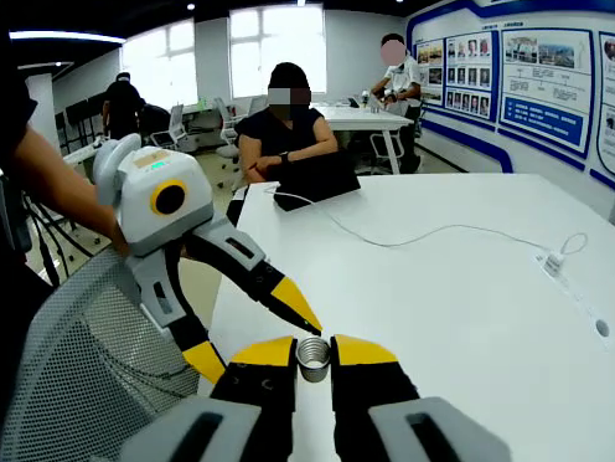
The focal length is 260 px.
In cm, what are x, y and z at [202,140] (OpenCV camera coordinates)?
(-193.3, -161.8, 431.8)

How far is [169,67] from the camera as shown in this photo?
354.7 cm

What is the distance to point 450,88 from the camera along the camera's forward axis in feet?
9.037

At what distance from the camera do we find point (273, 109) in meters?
1.042

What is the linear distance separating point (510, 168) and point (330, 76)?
3265 mm

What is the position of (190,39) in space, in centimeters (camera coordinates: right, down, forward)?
(-210.7, -330.9, 333.1)

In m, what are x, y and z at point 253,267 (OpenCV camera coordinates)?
(-0.040, 0.027, 0.189)

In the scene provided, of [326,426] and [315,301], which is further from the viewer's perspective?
[315,301]

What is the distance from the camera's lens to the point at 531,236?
1.417 ft

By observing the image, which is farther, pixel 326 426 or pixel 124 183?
pixel 326 426

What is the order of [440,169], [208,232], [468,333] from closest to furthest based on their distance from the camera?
[208,232]
[468,333]
[440,169]

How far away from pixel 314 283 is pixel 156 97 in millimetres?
5076

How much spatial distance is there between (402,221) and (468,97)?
10.007ft

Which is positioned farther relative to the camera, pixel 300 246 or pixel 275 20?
pixel 275 20

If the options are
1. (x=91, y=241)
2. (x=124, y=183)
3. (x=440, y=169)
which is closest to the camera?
(x=124, y=183)

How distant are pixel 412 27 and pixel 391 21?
452 millimetres

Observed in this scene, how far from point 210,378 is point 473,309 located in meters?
0.338

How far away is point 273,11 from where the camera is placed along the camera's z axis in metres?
3.249

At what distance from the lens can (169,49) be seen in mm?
3361

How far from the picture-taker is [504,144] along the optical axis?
2065 millimetres

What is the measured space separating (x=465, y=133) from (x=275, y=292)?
137.27 inches

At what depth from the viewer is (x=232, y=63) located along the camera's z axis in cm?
370.6

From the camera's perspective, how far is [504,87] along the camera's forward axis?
1.794 metres
